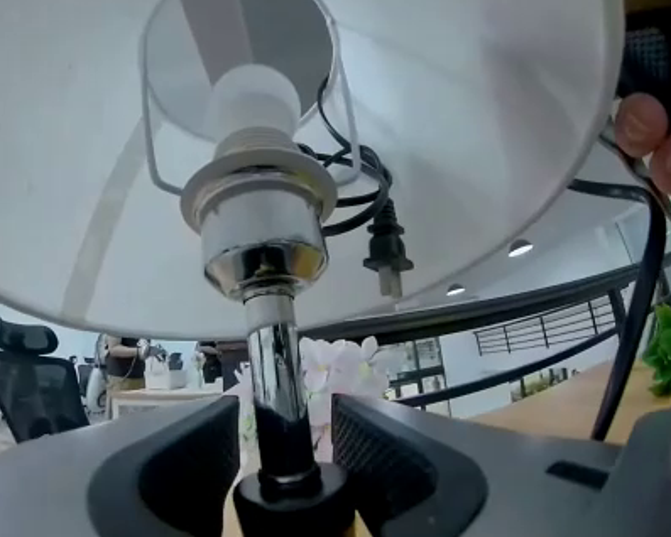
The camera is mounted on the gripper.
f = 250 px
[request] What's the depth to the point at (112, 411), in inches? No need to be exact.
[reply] 46
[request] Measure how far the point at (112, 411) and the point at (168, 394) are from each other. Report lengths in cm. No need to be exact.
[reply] 42
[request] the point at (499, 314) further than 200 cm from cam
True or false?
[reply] false
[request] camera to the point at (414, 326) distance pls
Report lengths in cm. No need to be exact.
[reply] 74
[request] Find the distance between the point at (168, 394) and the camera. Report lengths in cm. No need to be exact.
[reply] 137
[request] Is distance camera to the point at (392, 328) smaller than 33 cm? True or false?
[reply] false
